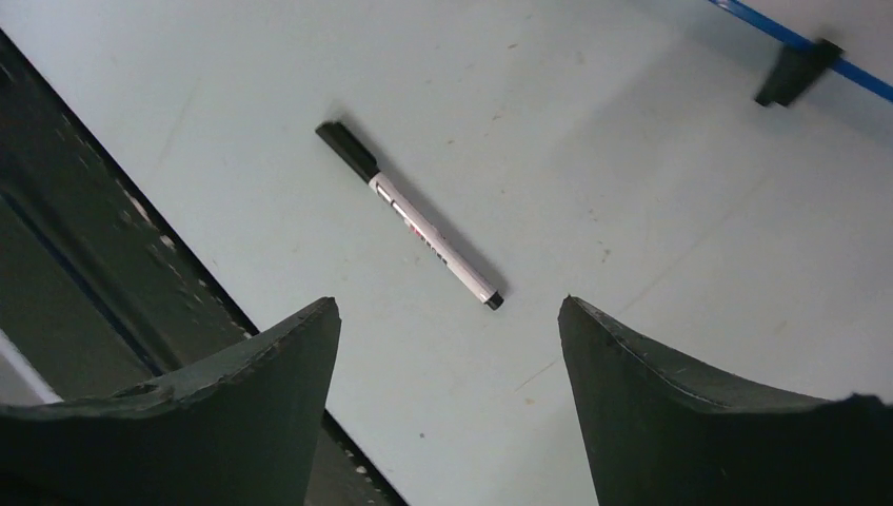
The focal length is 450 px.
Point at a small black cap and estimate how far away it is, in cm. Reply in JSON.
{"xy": [333, 131], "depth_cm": 25.4}
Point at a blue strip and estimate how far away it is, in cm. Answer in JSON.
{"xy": [792, 39], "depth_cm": 22.1}
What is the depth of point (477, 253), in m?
0.260
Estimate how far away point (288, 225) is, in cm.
26.5
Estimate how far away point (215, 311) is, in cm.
26.8
